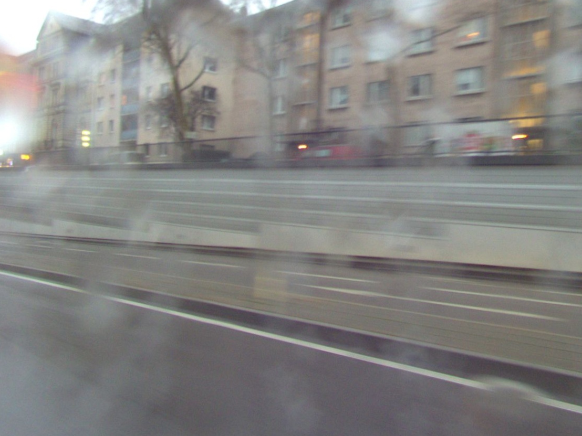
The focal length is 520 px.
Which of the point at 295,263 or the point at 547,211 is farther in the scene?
the point at 295,263

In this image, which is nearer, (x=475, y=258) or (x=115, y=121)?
(x=475, y=258)

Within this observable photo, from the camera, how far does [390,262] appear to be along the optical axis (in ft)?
49.9

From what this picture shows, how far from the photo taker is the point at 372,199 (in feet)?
53.9

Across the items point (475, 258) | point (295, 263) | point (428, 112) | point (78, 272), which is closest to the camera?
point (78, 272)

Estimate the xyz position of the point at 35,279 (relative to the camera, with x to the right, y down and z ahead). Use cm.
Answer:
(-506, 118, 1089)

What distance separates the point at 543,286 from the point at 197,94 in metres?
37.6

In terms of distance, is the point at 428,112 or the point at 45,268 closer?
the point at 45,268

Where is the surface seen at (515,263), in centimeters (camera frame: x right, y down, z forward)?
(576, 115, 1312)

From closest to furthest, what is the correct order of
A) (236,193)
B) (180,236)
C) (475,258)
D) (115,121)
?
1. (475,258)
2. (236,193)
3. (180,236)
4. (115,121)

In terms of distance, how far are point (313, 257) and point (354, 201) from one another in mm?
2292

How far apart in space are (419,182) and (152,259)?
14776 millimetres

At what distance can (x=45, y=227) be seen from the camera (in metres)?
35.4

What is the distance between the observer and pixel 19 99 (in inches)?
3071

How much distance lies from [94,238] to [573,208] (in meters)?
25.1

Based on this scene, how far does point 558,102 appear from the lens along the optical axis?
992 inches

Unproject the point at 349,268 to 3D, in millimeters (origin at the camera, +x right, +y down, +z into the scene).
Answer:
(1945, 1626, 17179)

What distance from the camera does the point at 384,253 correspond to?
16.1 m

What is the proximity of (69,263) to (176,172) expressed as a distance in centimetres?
1195

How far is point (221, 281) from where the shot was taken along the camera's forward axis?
2179 centimetres

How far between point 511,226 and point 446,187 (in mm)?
2147

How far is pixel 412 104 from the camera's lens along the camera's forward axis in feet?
103

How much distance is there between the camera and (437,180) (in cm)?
1477
